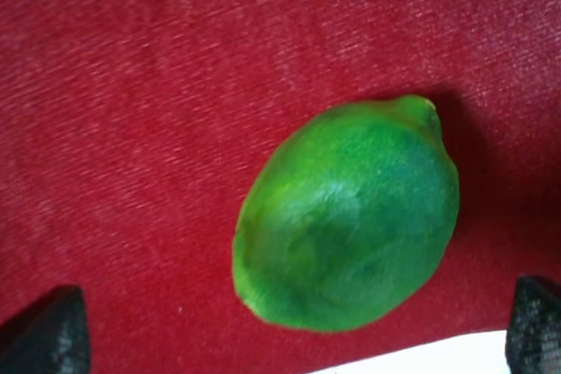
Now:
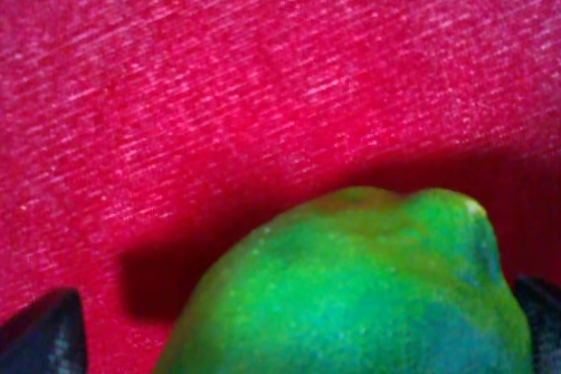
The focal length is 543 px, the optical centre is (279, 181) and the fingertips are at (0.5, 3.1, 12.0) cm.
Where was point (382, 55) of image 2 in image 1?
[383, 31]
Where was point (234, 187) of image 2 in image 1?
[290, 109]
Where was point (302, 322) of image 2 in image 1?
[342, 138]
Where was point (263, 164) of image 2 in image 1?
[309, 95]
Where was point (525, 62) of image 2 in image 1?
[462, 39]
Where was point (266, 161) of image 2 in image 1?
[311, 93]
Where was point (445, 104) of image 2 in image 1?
[417, 62]
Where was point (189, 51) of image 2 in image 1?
[274, 24]
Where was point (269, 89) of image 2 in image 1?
[317, 48]
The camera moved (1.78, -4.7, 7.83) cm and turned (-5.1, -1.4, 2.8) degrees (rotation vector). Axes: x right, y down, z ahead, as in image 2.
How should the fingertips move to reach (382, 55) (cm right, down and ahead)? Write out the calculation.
Match in image 1: (383, 31)
Lens distortion: small
Without the rotation = (383, 31) rotated by (5.1, 1.4, -2.8) degrees = (391, -29)
Disparity in y = -29 - 55 = -84 px
Pixels from centre = -29 - 181 = -210 px
Depth = (focal length · move down - pixels from centre · move ahead) / disparity = (543 · (-4.7) - (-210) · 7.83) / (-84) = (-2552.1 - (-1644.3)) / (-84) = -907.8 / (-84) = 10.8 cm
Right of the camera = (x - centre x) · depth / focal length = (382 - 279) · 10.8 / 543 = 2.0 cm
Down from the camera = (y - centre y) · depth / focal length = (55 - 181) · 10.8 / 543 = -2.5 cm
Offset = (right, down, depth) - fingertips = (2.0, -2.5, 10.8) - (0.5, 3.1, 12.0) = (1.5, -5.6, -1.2) cm
If I closed now, would that point be between the fingertips? no
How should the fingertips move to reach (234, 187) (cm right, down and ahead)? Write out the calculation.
Match in image 1: (290, 109)
Lens distortion: small
Without the rotation = (290, 109) rotated by (5.1, 1.4, -2.8) degrees = (299, 58)
Disparity in y = 58 - 187 = -129 px
Pixels from centre = 58 - 181 = -123 px
Depth = (focal length · move down - pixels from centre · move ahead) / disparity = (543 · (-4.7) - (-123) · 7.83) / (-129) = (-2552.1 - (-963.09)) / (-129) = -1589.01 / (-129) = 12.3 cm
Right of the camera = (x - centre x) · depth / focal length = (234 - 279) · 12.3 / 543 = -1.0 cm
Down from the camera = (y - centre y) · depth / focal length = (187 - 181) · 12.3 / 543 = 0.1 cm
Offset = (right, down, depth) - fingertips = (-1.0, 0.1, 12.3) - (0.5, 3.1, 12.0) = (-1.5, -3.0, 0.3) cm
If I closed now, would that point be between the fingertips? no
